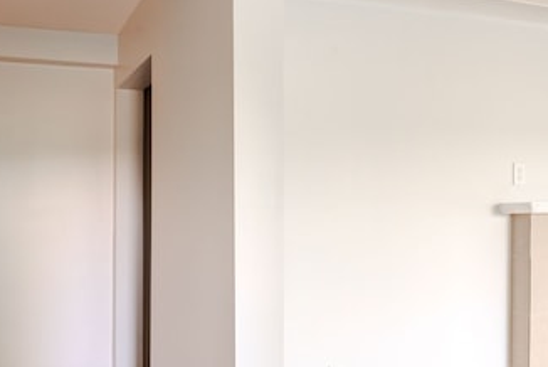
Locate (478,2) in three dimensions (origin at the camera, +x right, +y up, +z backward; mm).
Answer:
(1031, 907, -3617)

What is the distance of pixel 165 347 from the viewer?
2959mm

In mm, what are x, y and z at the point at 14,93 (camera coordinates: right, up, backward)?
(-1553, 534, -4086)

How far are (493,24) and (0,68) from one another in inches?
111

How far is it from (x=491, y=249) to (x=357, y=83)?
46.6 inches

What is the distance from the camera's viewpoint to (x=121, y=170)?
4.19 meters

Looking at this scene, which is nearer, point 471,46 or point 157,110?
point 157,110

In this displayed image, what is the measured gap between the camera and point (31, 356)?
158 inches

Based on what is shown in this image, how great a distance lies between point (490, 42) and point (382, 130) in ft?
2.76

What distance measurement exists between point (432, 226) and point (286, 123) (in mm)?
973

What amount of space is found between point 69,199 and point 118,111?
0.62 metres

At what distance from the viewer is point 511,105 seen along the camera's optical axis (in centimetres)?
388

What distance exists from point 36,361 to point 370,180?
228 centimetres

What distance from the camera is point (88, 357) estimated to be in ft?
13.6

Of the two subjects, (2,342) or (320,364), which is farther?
(2,342)

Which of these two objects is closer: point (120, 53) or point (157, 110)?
point (157, 110)

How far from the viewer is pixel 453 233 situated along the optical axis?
3.69m

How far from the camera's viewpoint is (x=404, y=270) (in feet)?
11.7

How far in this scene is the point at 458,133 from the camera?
3.73 m

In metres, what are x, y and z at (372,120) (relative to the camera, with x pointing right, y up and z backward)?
(0.50, 0.31, -3.55)

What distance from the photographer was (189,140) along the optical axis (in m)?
2.68
